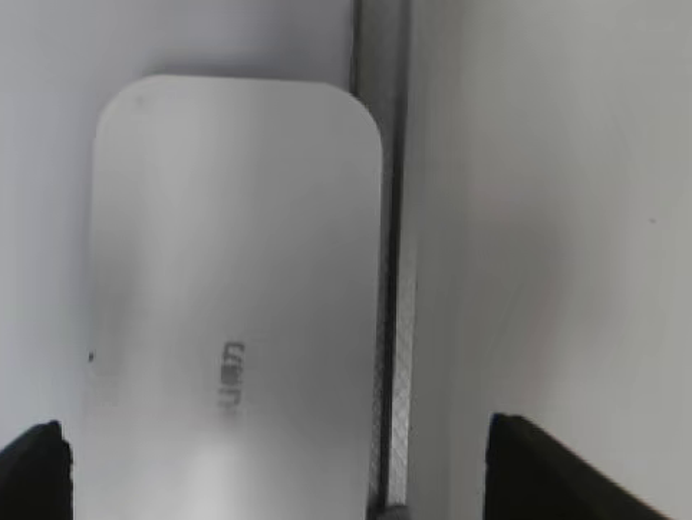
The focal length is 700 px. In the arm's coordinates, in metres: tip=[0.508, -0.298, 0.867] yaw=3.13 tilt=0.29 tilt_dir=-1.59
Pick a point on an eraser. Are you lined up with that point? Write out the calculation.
Eraser: at (230, 374)
Where the gripper would land: (273, 416)
Gap right in the image: about -0.009 m
Gap up in the image: about 0.009 m
Image right, in the arm's axes = (cos(yaw), sin(yaw)) = (cos(3.13), sin(3.13)) = (-1.000, 0.012)
Image up, in the arm's axes = (-sin(yaw), cos(yaw)) = (-0.012, -1.000)
Move = gap right * image right + gap up * image up = -0.009 * (-1.000, 0.012) + 0.009 * (-0.012, -1.000) = (0.009, -0.009) m
Goal = tip + move = (0.508, -0.298) + (0.009, -0.009) = (0.517, -0.307) m
Length of the move = sqrt(0.009^2 + (-0.009)^2) = 0.013 m
Lined up (within 0.02 m)? 0.013 < 0.02, so yes
